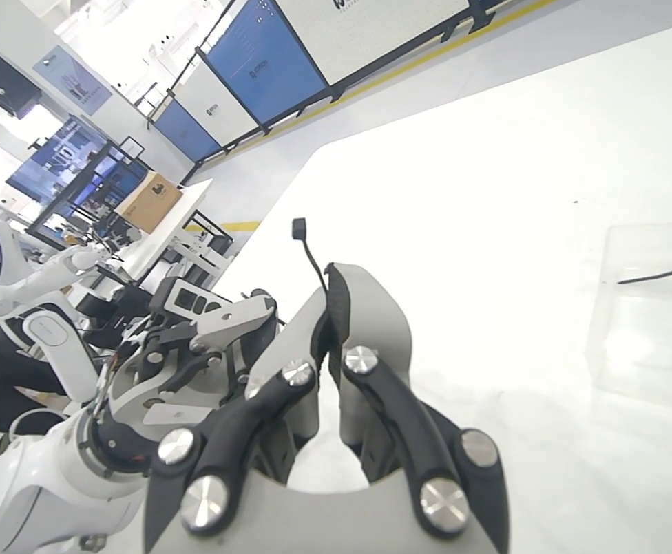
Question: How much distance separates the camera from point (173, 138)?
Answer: 450.2 centimetres

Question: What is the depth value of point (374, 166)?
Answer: 51.1 centimetres

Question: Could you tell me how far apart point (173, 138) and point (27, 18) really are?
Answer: 159.3 centimetres

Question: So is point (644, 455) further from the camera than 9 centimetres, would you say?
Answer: yep

